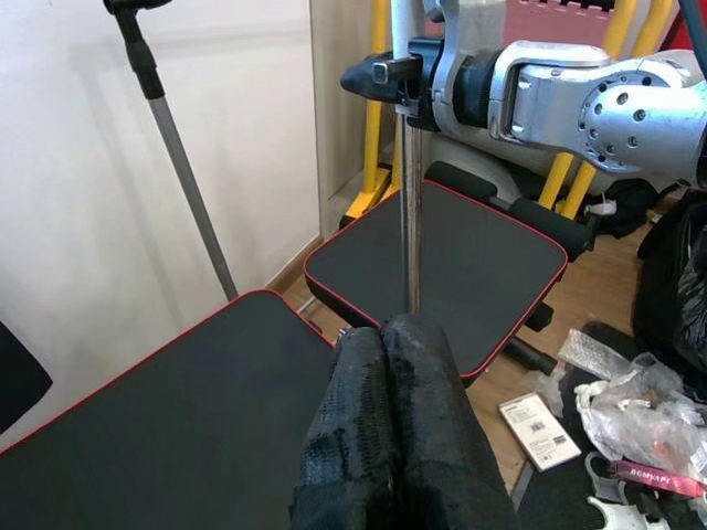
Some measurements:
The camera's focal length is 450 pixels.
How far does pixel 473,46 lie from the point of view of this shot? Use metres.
It's about 0.292 metres away.
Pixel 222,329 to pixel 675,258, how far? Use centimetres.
114.7 centimetres
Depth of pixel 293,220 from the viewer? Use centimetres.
I'd estimate 108.4 centimetres.
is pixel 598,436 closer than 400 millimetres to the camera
no
